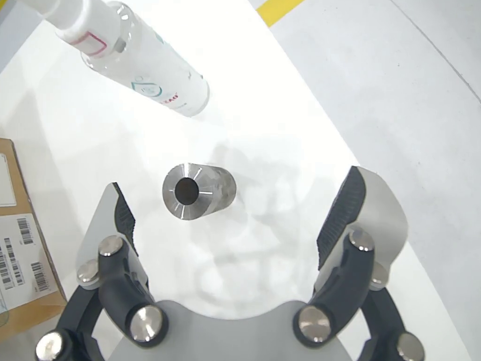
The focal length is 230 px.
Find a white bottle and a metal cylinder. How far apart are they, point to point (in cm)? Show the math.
White bottle: pixel (136, 62), depth ≈ 12.6 cm
Metal cylinder: pixel (197, 192), depth ≈ 14.4 cm
Offset in the image plane ≈ 8.2 cm
Depth offset = 14.4 − 12.6 = 1.8 cm
Total distance = √(offset in the image plane² + depth offset²) = √(8.2² + 1.8²) = 8.4 cm
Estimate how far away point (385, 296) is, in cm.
7.7
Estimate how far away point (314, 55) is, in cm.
78.2
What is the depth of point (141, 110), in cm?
22.0
